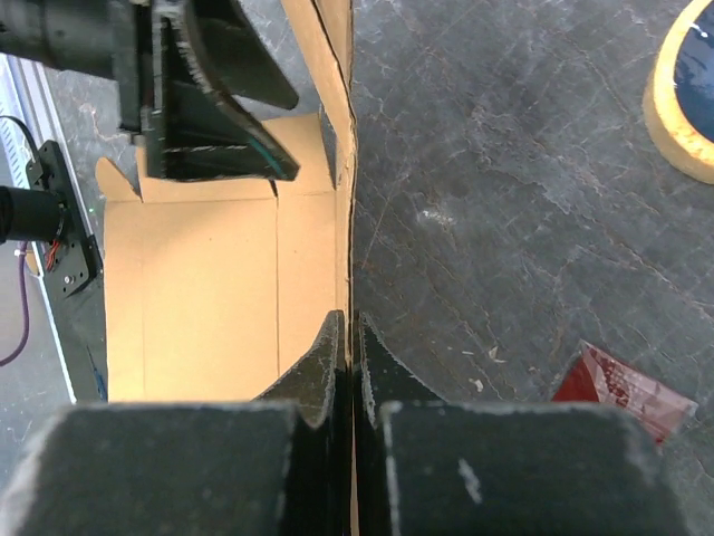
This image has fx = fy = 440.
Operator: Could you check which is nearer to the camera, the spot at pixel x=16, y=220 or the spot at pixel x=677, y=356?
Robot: The spot at pixel x=677, y=356 sits closer.
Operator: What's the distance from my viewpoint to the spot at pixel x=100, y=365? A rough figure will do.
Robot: The camera is 508 mm from the spot at pixel x=100, y=365.
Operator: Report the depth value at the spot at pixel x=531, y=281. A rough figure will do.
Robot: It's roughly 287 mm from the lens.
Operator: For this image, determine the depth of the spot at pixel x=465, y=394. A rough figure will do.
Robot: Close to 308 mm.
